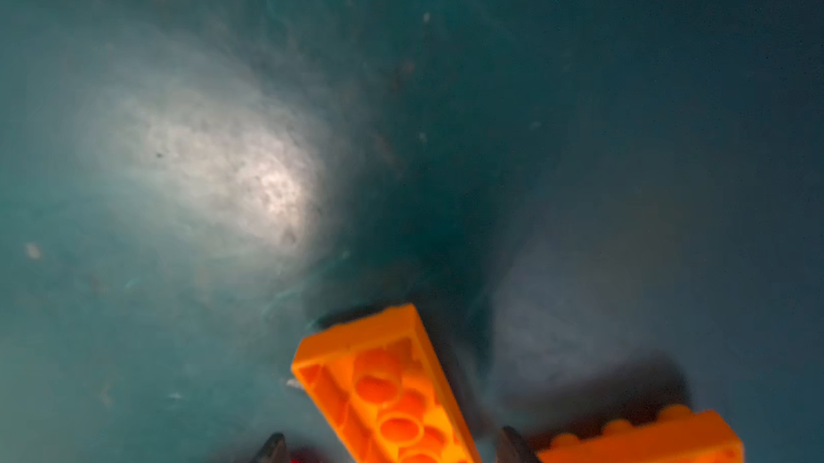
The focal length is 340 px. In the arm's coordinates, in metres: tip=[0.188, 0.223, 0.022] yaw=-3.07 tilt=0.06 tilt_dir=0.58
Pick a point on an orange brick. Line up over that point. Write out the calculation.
Orange brick: pixel (367, 370)
Where the gripper would land: (383, 442)
Gap right in the image ≈ -0.004 m
Gap up in the image ≈ 0.027 m
Image right, in the arm's axes = (cos(yaw), sin(yaw)) = (cos(-3.07), sin(-3.07)) = (-0.997, -0.072)
Image up, in the arm's axes = (-sin(yaw), cos(yaw)) = (0.072, -0.997)
Move = gap right × image right + gap up × image up = -0.004 × (-0.997, -0.072) + 0.027 × (0.072, -0.997) = (0.006, -0.027) m
Goal = tip + move = (0.188, 0.223) + (0.006, -0.027) = (0.194, 0.196) m
Distance to move = √(0.006² + (-0.027)²) = 0.028 m
Lined up before the move (within 0.02 m)? 0.028 ≥ 0.02, so no
